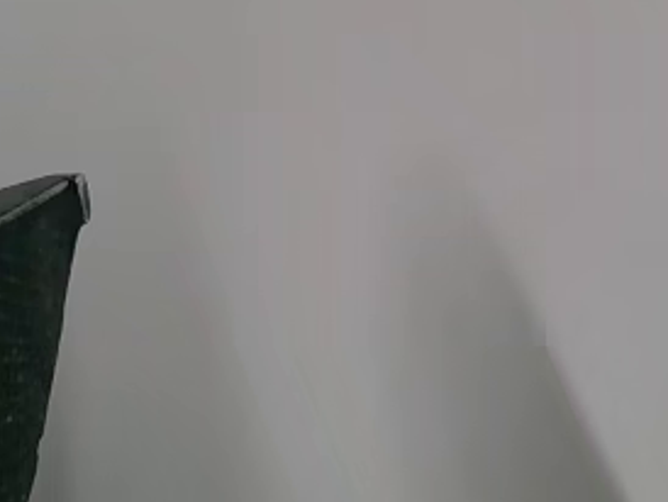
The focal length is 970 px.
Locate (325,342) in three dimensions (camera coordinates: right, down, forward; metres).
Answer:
(-0.001, 0.013, 0.147)

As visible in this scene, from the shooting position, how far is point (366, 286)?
153mm

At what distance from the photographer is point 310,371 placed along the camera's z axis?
5.67 inches

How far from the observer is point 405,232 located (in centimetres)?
15.8

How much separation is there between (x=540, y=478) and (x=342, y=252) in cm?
4.7

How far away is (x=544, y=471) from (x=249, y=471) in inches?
1.57

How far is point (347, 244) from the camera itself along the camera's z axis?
15.8cm

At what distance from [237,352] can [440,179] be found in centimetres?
4.6

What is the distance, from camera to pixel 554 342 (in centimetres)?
14.3

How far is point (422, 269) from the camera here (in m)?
0.154

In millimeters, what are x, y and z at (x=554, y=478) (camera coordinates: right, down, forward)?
(30, 30, 131)

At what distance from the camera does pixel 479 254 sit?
15.4cm

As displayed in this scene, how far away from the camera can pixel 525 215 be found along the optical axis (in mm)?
158

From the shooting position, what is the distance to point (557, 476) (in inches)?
5.18

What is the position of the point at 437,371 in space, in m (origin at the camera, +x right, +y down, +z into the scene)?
(0.015, 0.017, 0.143)

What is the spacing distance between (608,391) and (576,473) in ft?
0.043
